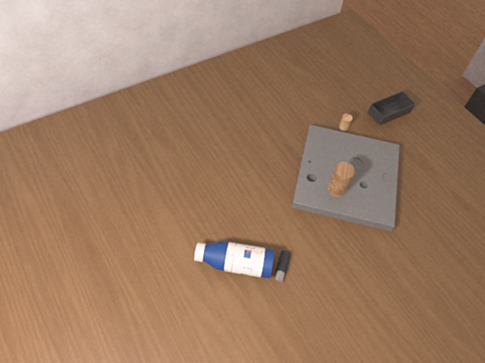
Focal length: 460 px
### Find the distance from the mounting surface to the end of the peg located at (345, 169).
6.0 cm

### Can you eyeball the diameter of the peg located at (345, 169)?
3.5 cm

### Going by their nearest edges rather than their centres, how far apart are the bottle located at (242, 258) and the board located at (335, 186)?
10.8 cm

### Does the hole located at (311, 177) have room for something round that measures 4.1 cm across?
No

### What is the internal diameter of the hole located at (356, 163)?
2.8 cm

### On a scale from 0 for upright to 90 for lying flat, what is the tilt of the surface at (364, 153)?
90°

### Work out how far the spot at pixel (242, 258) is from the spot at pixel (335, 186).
21.9 cm

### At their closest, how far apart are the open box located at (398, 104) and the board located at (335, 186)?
5.8 cm

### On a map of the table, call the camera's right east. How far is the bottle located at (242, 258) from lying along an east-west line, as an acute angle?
9°

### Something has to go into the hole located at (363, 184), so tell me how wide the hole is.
1.6 cm

